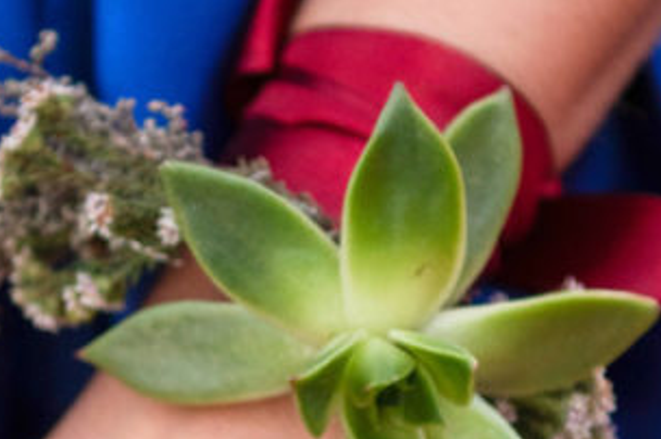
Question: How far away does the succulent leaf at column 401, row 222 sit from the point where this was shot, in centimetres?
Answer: 56.1 centimetres

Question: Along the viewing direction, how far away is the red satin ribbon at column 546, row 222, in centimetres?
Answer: 64.3 centimetres

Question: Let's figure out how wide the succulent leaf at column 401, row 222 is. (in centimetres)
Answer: 2.2 centimetres

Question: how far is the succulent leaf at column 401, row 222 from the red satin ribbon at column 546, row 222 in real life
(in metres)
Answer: 0.089 metres

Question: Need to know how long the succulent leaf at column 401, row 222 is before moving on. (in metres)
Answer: 0.044 metres

